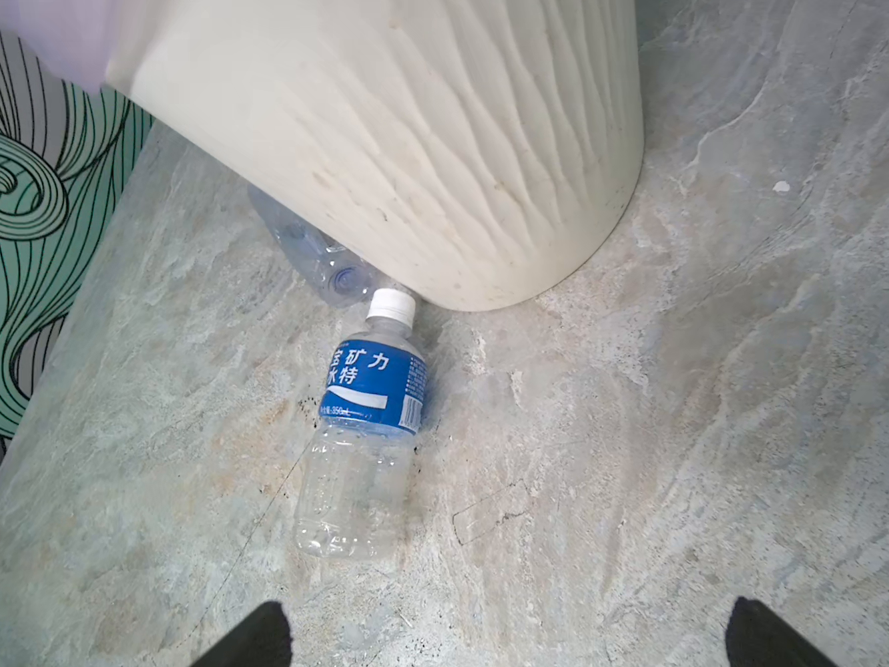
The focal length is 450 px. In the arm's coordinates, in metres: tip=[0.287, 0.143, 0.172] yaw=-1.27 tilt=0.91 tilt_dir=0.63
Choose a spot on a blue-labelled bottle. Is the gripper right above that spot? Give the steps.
Blue-labelled bottle: at (370, 407)
Where the gripper would land: (622, 584)
Offset right in the image ≈ -0.130 m
Offset up in the image ≈ 0.093 m
Image right, in the arm's axes = (cos(yaw), sin(yaw)) = (cos(-1.27), sin(-1.27)) = (0.296, -0.955)
Image up, in the arm's axes = (-sin(yaw), cos(yaw)) = (0.955, 0.296)
Move = offset right × image right + offset up × image up = -0.130 × (0.296, -0.955) + 0.093 × (0.955, 0.296) = (0.050, 0.152) m
New position = tip + move = (0.287, 0.143) + (0.050, 0.152) = (0.337, 0.295) m
Distance to move = √(0.050² + 0.152²) = 0.160 m
Lined up (within 0.02 m)? 0.160 ≥ 0.02, so no
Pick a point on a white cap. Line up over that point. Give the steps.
White cap: at (392, 304)
Where the gripper would land: (622, 584)
Offset right in the image ≈ -0.131 m
Offset up in the image ≈ 0.164 m
Image right, in the arm's axes = (cos(yaw), sin(yaw)) = (cos(-1.27), sin(-1.27)) = (0.296, -0.955)
Image up, in the arm's axes = (-sin(yaw), cos(yaw)) = (0.955, 0.296)
Move = offset right × image right + offset up × image up = -0.131 × (0.296, -0.955) + 0.164 × (0.955, 0.296) = (0.118, 0.174) m
New position = tip + move = (0.287, 0.143) + (0.118, 0.174) = (0.405, 0.317) m
Distance to move = √(0.118² + 0.174²) = 0.210 m
Lined up before the move (within 0.02 m)? 0.210 ≥ 0.02, so no
